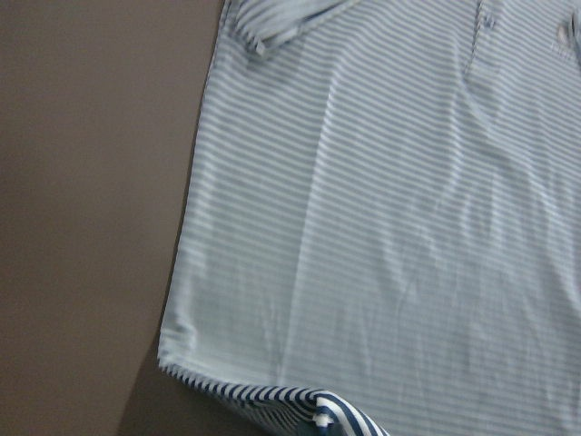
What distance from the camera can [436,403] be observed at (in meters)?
0.345

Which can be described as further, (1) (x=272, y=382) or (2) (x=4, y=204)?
(1) (x=272, y=382)

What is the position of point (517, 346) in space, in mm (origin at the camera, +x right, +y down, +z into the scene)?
(204, 113, 378)

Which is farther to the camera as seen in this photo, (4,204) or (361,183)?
(361,183)

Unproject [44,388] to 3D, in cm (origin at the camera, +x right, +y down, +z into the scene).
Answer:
(-15.2, 10.4, 26.0)

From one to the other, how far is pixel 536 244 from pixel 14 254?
423 mm

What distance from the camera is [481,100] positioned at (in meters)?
0.404

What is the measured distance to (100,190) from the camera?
278 millimetres

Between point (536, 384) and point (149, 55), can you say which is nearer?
point (149, 55)

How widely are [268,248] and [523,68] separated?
1.069ft

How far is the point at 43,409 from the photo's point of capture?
25.9 cm

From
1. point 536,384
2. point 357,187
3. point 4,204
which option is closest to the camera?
point 4,204

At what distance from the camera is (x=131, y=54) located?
0.965ft

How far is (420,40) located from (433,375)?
0.297 metres

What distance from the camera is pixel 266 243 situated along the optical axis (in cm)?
31.2

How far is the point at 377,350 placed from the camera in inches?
13.11

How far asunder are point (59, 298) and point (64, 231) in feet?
0.139

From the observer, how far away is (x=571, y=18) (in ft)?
1.480

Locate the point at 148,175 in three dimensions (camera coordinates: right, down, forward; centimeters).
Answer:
(-9.7, -3.1, 28.9)

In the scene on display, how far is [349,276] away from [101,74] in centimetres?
23.1

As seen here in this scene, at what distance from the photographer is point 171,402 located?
27.8cm

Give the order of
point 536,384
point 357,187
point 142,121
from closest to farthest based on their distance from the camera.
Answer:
point 142,121
point 357,187
point 536,384

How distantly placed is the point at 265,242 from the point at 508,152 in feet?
0.841
